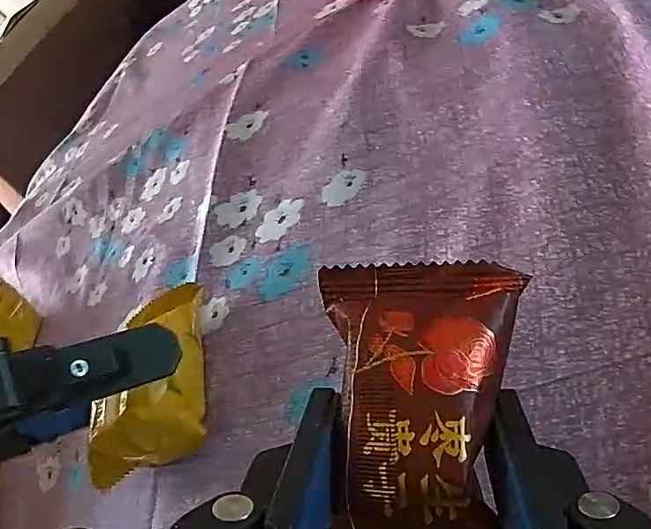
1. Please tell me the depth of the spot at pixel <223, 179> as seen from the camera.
~0.291 metres
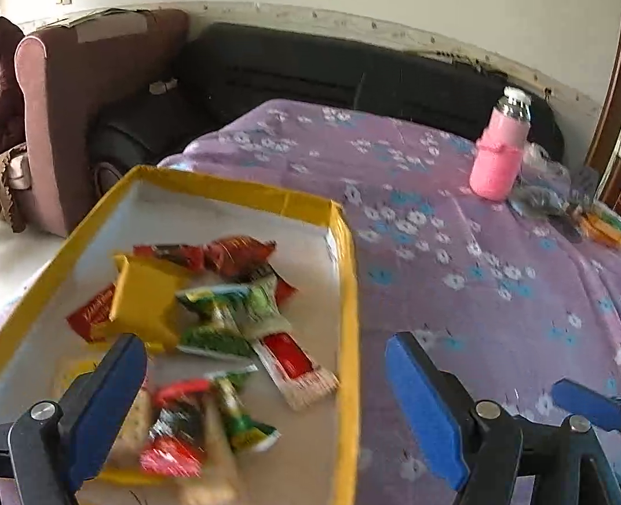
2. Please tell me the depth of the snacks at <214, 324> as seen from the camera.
~0.236 metres
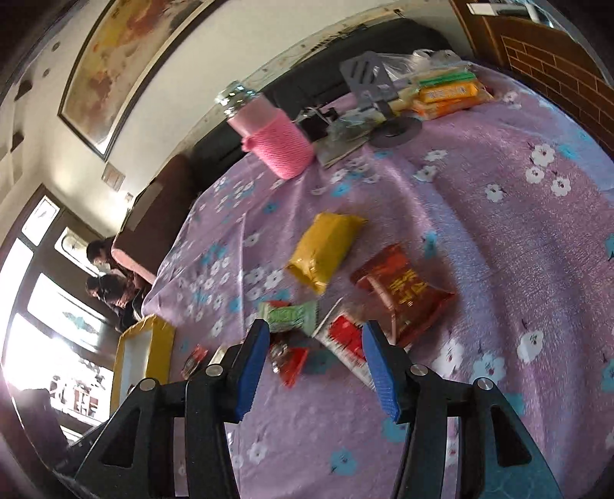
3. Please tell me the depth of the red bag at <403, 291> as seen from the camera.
~0.140 metres
